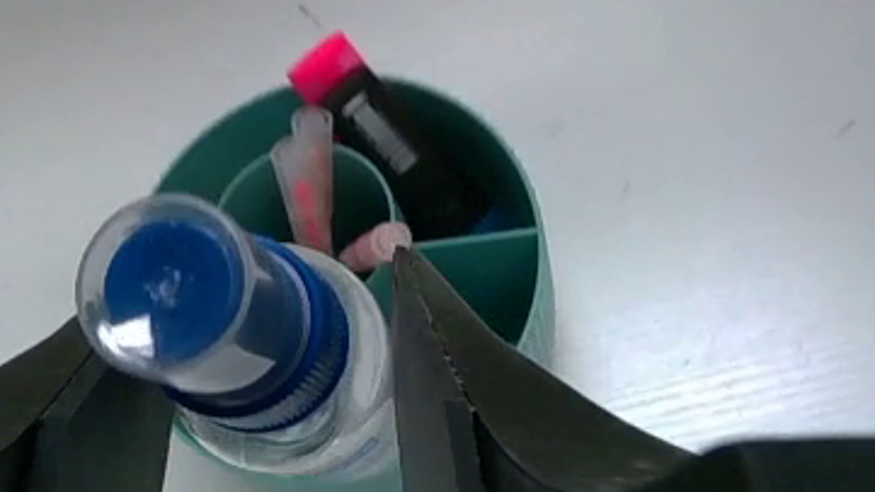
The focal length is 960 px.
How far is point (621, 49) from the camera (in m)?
0.44
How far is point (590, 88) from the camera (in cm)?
43.4
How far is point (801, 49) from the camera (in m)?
0.41
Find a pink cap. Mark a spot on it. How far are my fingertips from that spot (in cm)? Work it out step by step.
Where the fingertips would meet: pixel (286, 276), depth: about 14.9 cm
Pink cap: pixel (333, 59), depth: about 33.5 cm
Ahead = object depth - fingertip depth = 33.5 - 14.9 = 18.6 cm
Right of the fingertips: about 1.0 cm
Down from the fingertips: about -5.1 cm
Total distance = sqrt(ahead^2 + right^2 + down^2) = sqrt(18.6^2 + 1.0^2 + (-5.1)^2) = 19.3 cm
